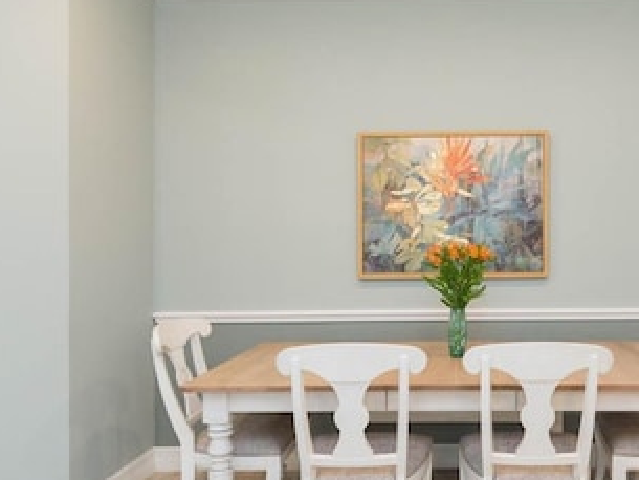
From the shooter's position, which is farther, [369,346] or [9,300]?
[9,300]

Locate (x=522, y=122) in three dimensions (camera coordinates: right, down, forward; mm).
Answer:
(1150, -666, 3383)

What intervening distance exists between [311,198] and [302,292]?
0.54 m

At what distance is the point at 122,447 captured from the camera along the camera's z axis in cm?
349

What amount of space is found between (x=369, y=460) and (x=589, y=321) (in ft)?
5.73

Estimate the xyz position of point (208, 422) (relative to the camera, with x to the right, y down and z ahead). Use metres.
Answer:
(-0.40, 0.71, 2.55)

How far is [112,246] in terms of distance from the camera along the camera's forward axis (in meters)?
3.41

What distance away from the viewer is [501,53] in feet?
11.2

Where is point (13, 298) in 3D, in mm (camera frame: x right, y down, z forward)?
(-1229, 249, 2942)

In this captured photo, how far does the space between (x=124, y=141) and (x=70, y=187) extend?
55cm

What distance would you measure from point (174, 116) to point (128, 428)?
172 centimetres

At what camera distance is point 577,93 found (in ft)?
10.9

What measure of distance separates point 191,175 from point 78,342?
44.3 inches

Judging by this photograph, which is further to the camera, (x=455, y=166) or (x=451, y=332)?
(x=455, y=166)

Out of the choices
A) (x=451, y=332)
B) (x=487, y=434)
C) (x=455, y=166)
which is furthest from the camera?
(x=455, y=166)

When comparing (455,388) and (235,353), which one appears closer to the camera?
(455,388)

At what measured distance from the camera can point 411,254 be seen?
3.48 m

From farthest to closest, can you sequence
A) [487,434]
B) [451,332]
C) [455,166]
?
[455,166] → [451,332] → [487,434]

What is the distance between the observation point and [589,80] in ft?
10.9

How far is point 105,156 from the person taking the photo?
3363 mm

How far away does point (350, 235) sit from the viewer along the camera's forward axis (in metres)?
3.59

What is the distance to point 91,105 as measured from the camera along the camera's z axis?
3245 mm

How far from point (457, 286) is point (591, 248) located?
1.00 metres
